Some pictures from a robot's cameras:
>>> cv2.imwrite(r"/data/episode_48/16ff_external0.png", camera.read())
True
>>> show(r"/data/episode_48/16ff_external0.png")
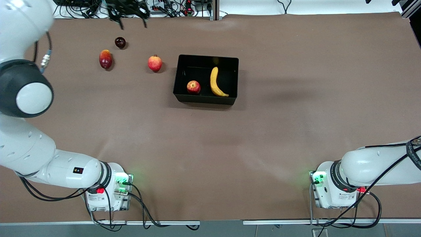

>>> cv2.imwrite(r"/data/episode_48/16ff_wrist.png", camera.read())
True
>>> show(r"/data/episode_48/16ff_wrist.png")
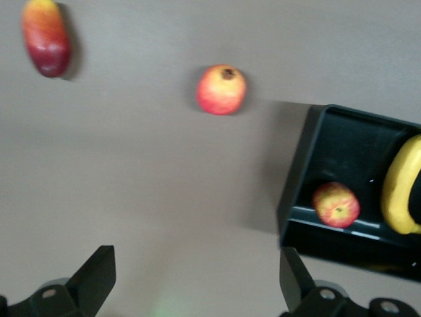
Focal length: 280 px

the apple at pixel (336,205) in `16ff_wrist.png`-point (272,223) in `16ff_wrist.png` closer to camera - the apple at pixel (336,205) in `16ff_wrist.png`
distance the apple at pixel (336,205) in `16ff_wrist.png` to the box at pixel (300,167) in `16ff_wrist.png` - 3.7 inches
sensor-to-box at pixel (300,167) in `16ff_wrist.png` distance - 17.2 inches
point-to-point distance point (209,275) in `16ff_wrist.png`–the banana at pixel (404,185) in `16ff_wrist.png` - 16.1 inches
